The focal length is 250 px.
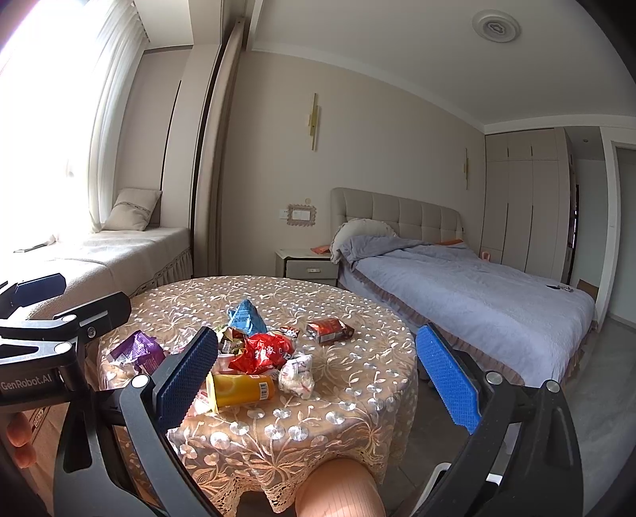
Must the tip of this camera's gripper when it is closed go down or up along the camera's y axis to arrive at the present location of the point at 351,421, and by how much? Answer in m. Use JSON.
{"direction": "down", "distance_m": 0.172}

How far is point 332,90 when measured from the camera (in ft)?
6.816

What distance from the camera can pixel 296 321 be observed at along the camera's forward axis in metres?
0.579

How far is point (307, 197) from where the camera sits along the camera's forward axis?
2240 mm

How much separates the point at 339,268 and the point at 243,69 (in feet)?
7.009

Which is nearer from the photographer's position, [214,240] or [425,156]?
[214,240]

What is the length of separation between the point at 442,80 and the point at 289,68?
1774 millimetres

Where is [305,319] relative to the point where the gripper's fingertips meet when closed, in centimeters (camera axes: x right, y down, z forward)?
(-3.0, 10.7, 46.0)

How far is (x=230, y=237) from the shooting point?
6.837ft

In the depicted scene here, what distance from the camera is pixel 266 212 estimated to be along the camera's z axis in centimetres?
214.5

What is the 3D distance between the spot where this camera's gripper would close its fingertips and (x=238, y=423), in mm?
222

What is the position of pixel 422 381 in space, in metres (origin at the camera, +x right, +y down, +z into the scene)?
(0.553, 0.631, 1.090)

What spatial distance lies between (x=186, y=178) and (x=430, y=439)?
6.759 ft

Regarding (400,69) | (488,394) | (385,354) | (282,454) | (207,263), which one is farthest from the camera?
(400,69)

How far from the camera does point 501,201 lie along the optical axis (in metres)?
2.770

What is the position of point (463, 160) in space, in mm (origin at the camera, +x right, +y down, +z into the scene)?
(2071, -1421, 2794)

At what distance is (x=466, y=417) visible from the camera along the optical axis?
0.065 meters

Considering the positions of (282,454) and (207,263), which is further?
(207,263)

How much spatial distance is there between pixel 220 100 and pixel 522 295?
2333mm

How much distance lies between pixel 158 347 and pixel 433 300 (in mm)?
1139

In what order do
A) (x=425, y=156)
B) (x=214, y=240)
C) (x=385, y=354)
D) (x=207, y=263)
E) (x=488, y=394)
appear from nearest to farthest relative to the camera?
(x=488, y=394)
(x=385, y=354)
(x=207, y=263)
(x=214, y=240)
(x=425, y=156)

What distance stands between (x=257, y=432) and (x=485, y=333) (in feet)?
2.990

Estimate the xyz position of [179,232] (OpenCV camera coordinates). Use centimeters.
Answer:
(-84.7, -17.8, 133.0)

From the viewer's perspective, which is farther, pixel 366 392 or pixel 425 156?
pixel 425 156

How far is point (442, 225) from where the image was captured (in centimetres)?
270.4

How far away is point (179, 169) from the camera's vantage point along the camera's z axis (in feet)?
4.837

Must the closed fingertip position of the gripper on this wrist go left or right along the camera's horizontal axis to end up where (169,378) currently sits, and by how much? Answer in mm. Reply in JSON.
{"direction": "left", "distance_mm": 57}
